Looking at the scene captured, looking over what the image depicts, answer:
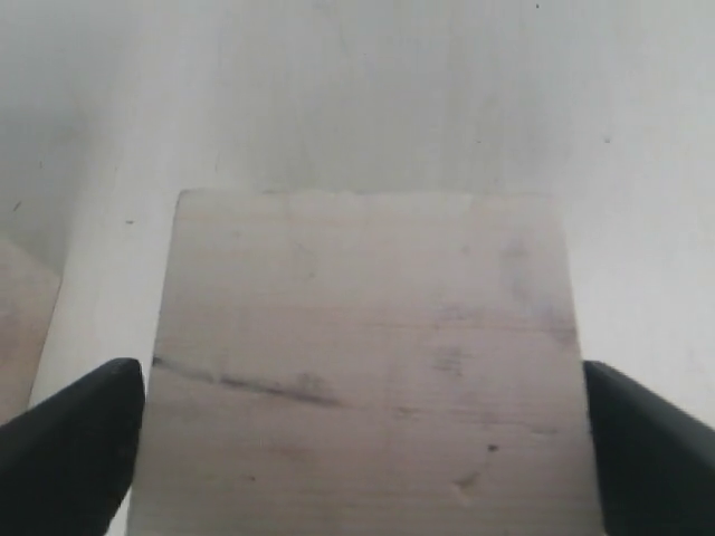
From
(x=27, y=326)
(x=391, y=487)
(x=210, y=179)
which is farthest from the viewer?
(x=210, y=179)

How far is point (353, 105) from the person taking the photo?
0.220m

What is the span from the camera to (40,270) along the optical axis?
7.13 inches

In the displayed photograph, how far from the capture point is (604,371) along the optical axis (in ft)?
0.361

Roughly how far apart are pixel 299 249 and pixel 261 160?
0.111m

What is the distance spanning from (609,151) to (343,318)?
0.523 ft

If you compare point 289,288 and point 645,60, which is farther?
point 645,60

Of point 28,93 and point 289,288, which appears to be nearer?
point 289,288

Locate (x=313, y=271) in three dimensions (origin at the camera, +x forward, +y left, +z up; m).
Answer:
(0.105, 0.008, -0.005)

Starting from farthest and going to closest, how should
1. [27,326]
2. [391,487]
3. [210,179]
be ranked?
[210,179], [27,326], [391,487]

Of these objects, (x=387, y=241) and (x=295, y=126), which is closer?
(x=387, y=241)

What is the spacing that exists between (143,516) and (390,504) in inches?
1.57

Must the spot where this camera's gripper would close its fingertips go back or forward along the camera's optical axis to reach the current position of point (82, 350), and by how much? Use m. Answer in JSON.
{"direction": "forward", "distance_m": 0.062}

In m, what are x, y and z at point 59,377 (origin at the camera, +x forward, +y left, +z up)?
(0.178, 0.095, -0.042)

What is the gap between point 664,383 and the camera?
182 mm

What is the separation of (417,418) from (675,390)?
5.09 inches

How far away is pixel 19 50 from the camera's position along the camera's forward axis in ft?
0.742

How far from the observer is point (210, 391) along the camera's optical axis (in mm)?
97

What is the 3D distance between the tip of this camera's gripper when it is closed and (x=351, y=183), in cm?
10.4

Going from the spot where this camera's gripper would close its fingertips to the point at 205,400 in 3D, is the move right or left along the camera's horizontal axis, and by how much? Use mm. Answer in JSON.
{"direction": "left", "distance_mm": 28}

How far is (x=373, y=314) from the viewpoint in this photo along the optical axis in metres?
0.101

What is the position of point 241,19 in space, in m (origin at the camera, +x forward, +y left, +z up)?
(0.235, 0.048, 0.096)

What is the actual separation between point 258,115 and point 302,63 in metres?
0.031

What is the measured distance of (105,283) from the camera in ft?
0.624

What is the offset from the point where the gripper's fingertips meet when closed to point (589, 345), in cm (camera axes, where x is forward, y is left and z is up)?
(6.6, -7.7, 0.0)

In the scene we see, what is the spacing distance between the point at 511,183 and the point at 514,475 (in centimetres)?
13.7

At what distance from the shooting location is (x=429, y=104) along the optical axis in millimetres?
221
